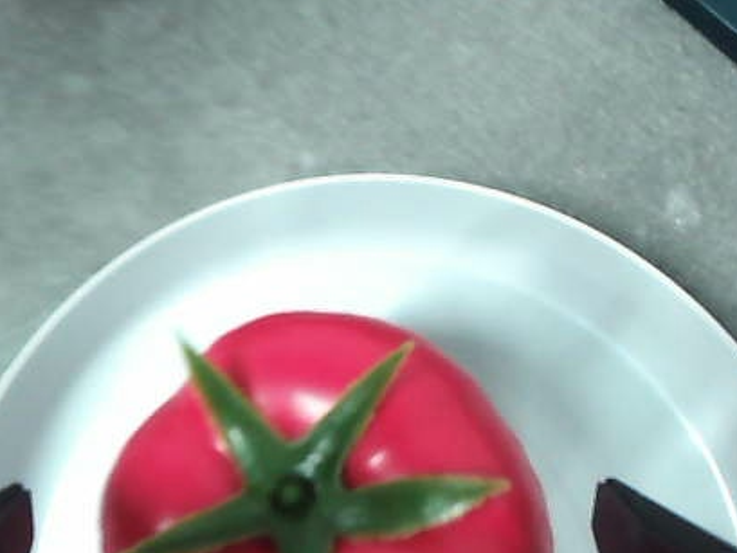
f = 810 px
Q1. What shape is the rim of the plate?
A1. Round, with part out of view

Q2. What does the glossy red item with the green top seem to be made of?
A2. It looks like smooth, shiny plastic, though it could be a real tomato.

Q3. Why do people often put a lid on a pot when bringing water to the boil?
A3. A lid traps heat and steam, so the water boils sooner.

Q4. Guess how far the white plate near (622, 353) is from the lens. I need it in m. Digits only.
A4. 0.178

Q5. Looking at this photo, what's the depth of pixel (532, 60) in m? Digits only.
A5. 0.206

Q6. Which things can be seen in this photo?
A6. A red tomato with a green stem top, a pale plate, a grey surface, dark gripper tips at the lower edges and part of a dark object in the top right corner.

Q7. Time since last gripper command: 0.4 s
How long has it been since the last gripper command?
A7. It has been 0.4 seconds since the last gripper command.

